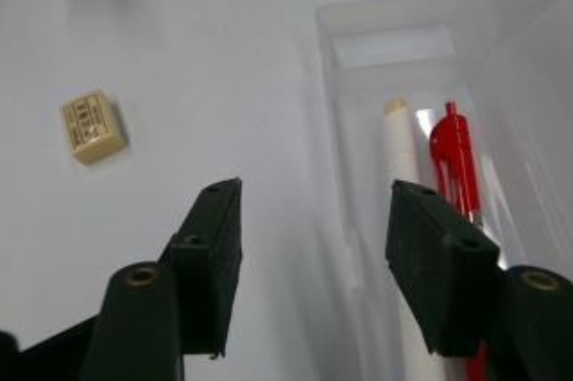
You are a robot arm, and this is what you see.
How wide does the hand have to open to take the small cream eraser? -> around 0.023 m
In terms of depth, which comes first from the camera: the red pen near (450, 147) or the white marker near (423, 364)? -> the white marker
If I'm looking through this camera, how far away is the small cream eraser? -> around 0.185 m
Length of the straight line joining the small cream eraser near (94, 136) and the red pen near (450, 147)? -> around 0.161 m
